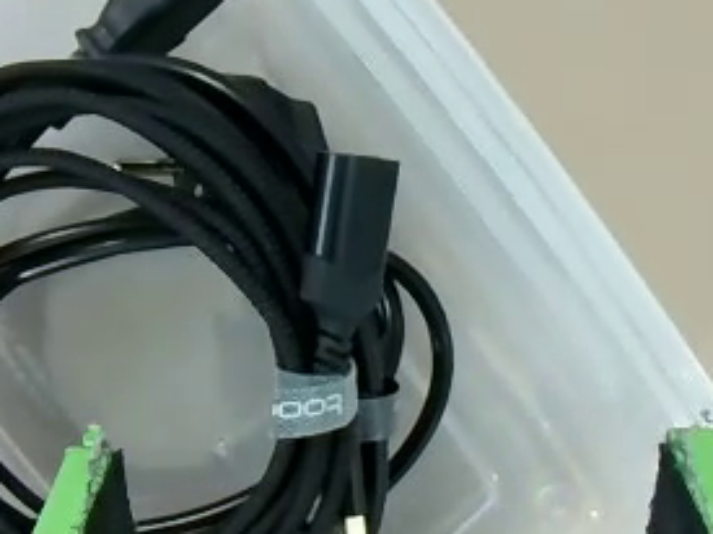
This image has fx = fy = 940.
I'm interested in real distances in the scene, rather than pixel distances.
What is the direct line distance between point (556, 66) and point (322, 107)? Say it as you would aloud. seven centimetres
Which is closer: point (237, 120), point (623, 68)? point (237, 120)
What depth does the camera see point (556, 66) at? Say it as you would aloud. twenty-eight centimetres
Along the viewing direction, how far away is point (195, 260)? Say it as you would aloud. twenty-eight centimetres
